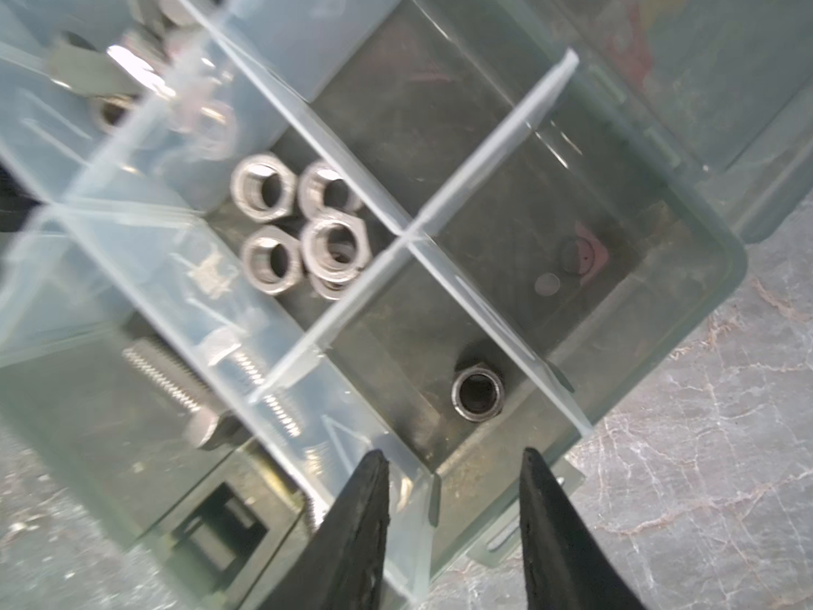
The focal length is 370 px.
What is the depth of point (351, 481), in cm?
8.1
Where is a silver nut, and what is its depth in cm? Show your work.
Pixel: (260, 169)
Edge pixels: (230, 182), (294, 193)
Size in the image = √((294 − 230)² + (193 − 182)²) = 65 px
Physical size ≈ 2.6 cm
Distance = focal length × physical size ÷ size in the image = 370 × 2.6 ÷ 65 = 14.8 cm
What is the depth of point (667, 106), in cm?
14.9
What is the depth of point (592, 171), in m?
0.14
